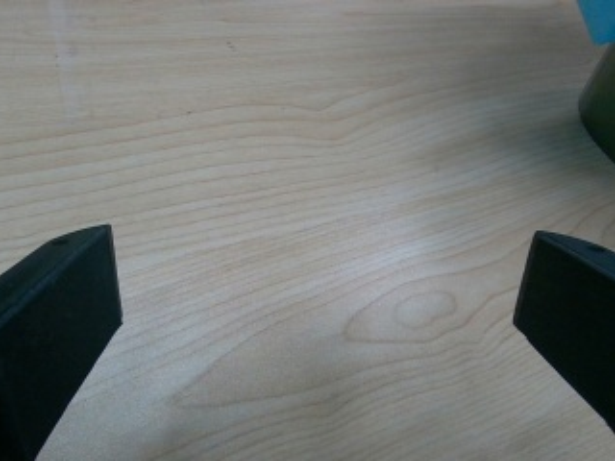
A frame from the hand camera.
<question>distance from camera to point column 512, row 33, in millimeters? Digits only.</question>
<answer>321</answer>
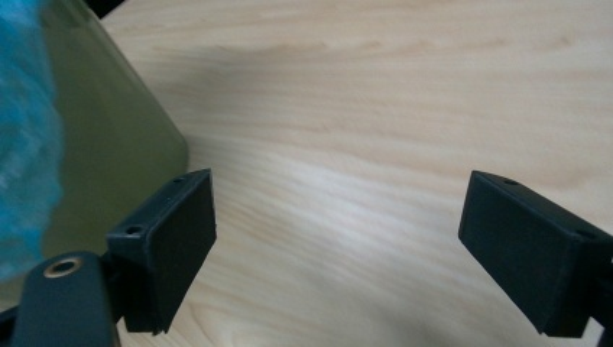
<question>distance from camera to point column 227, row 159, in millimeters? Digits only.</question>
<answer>224</answer>
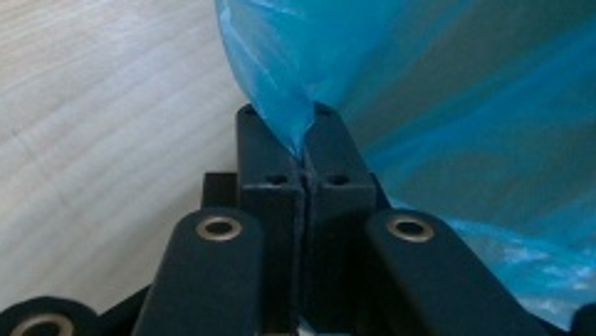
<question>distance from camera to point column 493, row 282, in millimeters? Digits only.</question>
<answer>68</answer>
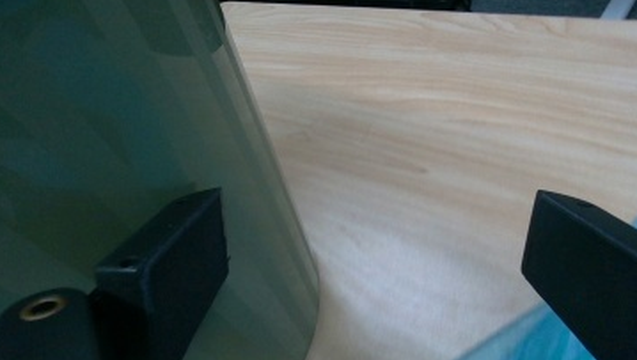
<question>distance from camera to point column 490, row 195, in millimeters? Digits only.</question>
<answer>208</answer>
